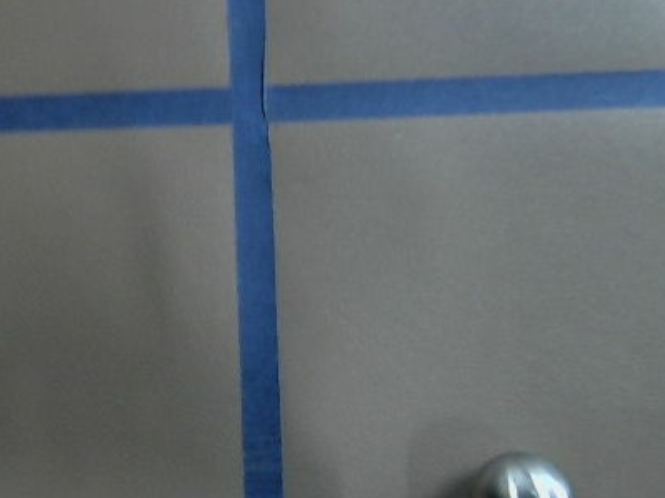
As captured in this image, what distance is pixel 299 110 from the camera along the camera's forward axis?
201mm

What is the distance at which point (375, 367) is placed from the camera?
0.197m

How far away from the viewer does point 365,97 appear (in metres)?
0.202

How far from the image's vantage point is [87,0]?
200 mm

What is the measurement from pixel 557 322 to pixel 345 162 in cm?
6.7

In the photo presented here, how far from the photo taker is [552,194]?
203 millimetres

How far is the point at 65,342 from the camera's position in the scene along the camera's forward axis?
0.193 m

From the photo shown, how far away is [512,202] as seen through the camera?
20.2cm

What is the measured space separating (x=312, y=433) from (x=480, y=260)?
0.061 meters

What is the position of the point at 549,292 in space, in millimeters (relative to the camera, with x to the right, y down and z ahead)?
(55, 11, 201)

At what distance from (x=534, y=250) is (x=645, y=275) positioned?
1.14 inches

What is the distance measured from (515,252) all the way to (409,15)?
0.220 feet

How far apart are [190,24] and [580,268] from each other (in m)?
0.118

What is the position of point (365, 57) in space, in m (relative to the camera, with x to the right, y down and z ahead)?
(0.009, -0.050, 0.203)

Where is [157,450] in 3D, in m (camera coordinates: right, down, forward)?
(-0.044, 0.051, 0.192)

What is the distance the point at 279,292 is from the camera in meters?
0.197

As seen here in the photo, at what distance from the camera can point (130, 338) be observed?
0.636ft
